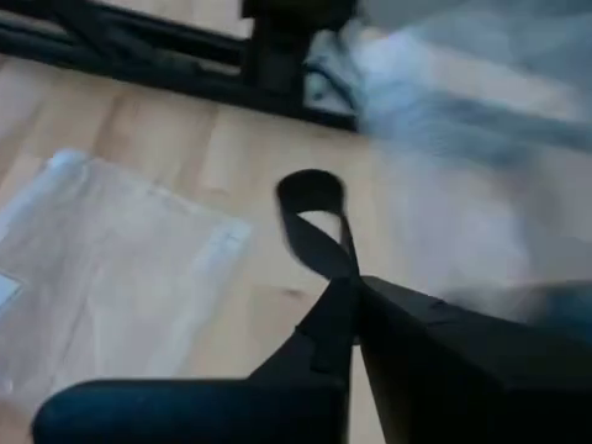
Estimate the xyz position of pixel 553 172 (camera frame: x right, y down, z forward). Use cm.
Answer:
(23.7, -4.6, 35.7)

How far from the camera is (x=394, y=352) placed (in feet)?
0.215

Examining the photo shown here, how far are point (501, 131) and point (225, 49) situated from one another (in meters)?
0.315

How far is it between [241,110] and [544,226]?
0.301m

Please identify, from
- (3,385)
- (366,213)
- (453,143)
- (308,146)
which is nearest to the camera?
(3,385)

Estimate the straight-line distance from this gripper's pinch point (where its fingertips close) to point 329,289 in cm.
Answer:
1.5

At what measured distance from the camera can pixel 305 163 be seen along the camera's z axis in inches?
14.15

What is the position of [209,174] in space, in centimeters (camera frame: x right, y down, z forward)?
(-7.1, -3.9, 32.9)

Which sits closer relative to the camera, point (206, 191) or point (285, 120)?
point (206, 191)

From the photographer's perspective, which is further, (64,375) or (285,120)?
(285,120)

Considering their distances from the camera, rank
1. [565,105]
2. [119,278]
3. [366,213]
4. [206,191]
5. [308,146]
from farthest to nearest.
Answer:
1. [565,105]
2. [308,146]
3. [366,213]
4. [206,191]
5. [119,278]

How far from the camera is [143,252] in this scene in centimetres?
28.2

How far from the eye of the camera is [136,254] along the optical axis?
0.280 metres

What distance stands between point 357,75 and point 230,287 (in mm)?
245

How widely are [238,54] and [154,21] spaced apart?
3.19 inches

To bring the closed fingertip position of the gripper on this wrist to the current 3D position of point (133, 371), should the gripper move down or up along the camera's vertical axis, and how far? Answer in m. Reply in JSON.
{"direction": "down", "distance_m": 0.071}

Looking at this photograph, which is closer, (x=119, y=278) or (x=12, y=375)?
(x=12, y=375)

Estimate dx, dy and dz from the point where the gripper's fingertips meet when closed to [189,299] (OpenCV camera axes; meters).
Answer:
(-0.087, 0.033, 0.164)

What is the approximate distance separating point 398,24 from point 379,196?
0.938 ft

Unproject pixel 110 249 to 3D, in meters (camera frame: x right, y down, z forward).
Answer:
(-0.127, 0.019, 0.278)

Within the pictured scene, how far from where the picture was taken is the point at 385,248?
1.093 ft

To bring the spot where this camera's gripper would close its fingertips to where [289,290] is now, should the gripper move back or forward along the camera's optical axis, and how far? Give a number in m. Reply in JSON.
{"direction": "forward", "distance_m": 0.185}

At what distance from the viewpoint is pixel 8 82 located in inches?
12.98

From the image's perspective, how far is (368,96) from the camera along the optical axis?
416 millimetres

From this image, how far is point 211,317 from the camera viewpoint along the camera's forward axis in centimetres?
27.0

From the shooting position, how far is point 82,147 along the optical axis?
314 millimetres

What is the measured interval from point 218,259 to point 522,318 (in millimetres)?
258
